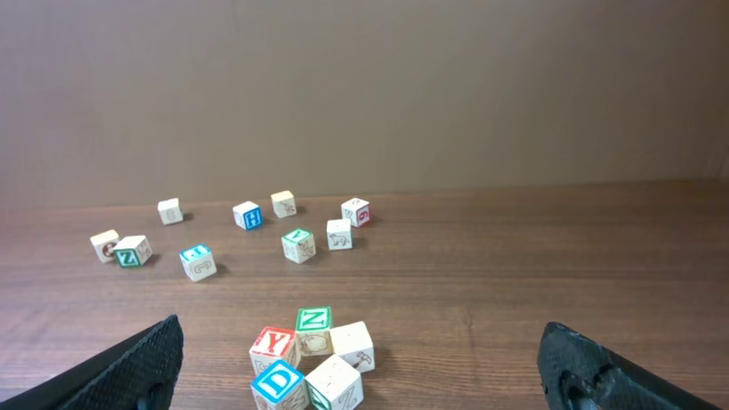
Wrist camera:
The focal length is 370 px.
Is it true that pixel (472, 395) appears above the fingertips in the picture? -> No
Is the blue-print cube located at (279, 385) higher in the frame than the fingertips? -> No
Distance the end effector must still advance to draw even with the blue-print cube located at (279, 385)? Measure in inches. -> About 4.6 in
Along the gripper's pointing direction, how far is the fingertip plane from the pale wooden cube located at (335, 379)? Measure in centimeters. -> About 12.1 cm
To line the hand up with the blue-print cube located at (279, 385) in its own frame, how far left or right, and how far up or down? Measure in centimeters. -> Left 6.0 cm, down 16.2 cm
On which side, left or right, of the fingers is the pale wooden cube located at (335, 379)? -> Left
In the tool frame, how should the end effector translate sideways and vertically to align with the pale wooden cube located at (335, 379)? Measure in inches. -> Left 0.8 in, down 6.2 in
